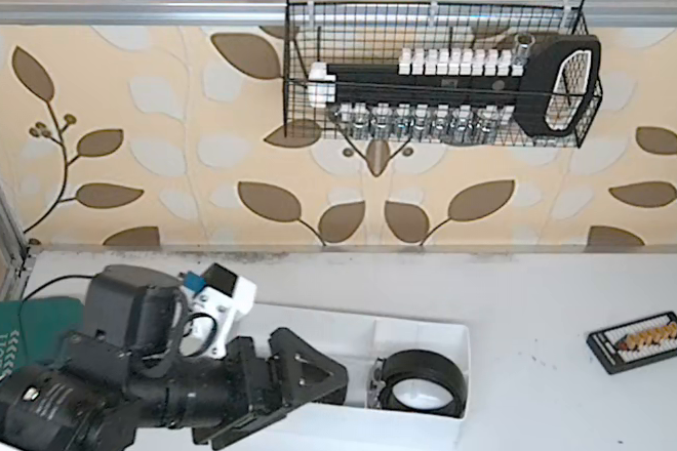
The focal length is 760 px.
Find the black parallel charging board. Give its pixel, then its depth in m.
(648, 340), 1.091 m
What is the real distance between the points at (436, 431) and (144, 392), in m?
0.50
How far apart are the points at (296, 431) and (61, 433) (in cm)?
38.7
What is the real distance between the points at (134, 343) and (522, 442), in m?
0.63
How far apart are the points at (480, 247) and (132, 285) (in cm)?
82.9
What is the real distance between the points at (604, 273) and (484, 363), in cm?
26.5
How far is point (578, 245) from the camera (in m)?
1.26
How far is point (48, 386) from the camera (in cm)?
49.0
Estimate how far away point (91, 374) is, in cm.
53.3
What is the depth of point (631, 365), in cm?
107.6
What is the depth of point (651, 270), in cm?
120.9
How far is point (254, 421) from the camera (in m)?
0.59
